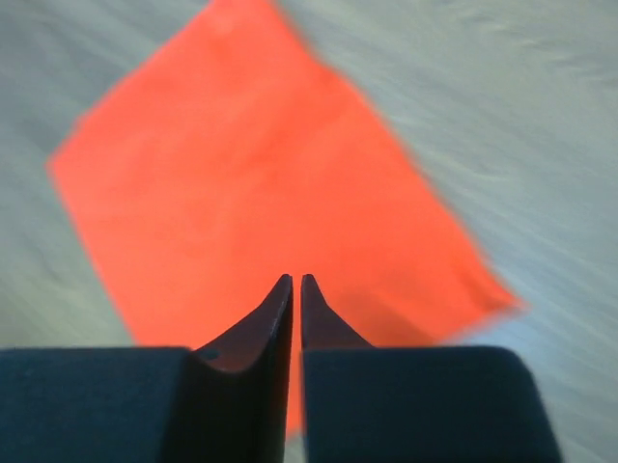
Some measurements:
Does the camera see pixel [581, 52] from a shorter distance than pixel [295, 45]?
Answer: Yes.
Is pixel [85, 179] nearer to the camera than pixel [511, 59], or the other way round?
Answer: pixel [511, 59]
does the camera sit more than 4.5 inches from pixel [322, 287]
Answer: Yes.
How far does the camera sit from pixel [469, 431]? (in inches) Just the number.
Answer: 1
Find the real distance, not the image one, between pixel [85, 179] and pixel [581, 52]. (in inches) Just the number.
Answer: 14
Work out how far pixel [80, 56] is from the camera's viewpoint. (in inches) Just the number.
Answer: 13
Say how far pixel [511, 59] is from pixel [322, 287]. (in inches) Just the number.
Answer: 7
